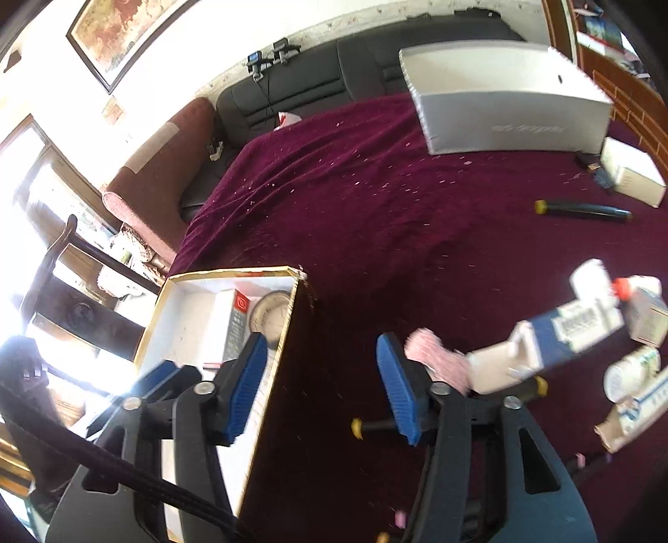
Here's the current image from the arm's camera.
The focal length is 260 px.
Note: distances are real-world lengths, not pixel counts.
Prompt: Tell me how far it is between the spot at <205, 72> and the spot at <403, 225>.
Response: That's roughly 177 cm.

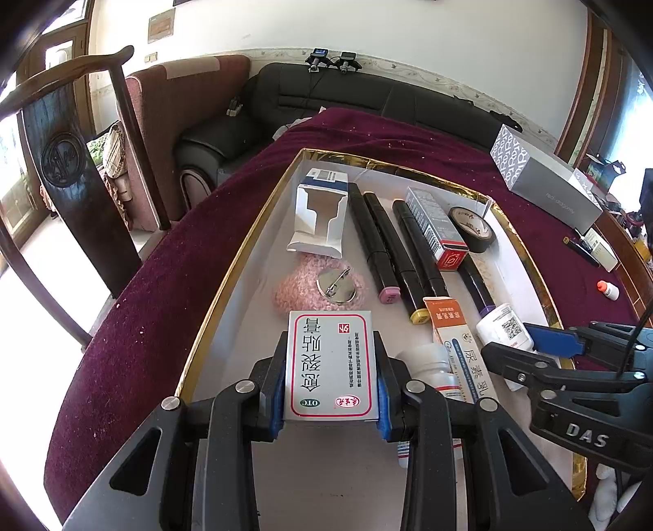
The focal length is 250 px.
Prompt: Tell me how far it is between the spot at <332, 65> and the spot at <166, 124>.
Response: That's roughly 99 cm.

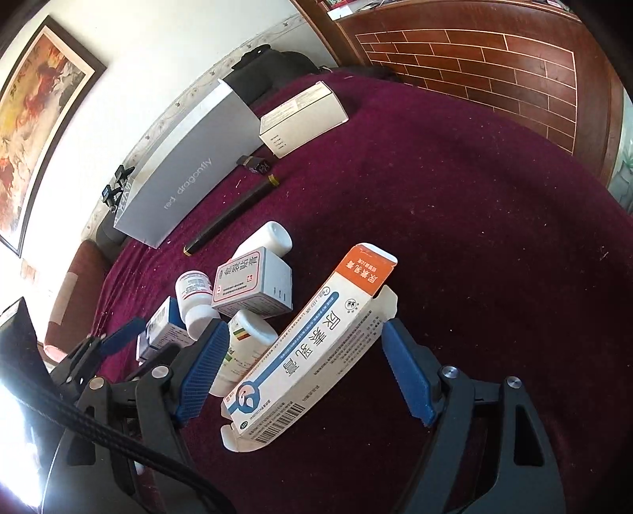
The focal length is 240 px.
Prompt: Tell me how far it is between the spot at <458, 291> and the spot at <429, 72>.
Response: That's roughly 93 cm.

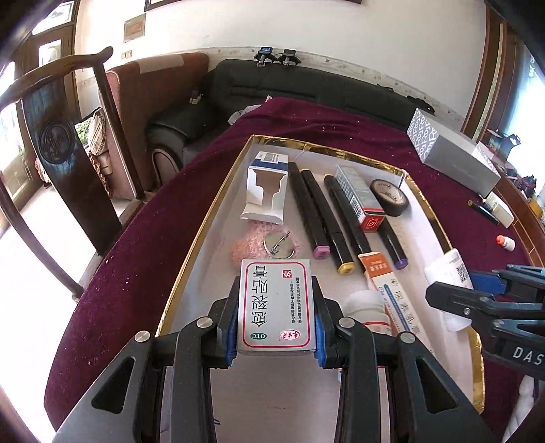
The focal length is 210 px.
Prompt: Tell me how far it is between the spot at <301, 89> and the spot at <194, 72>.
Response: That's roughly 78 cm.

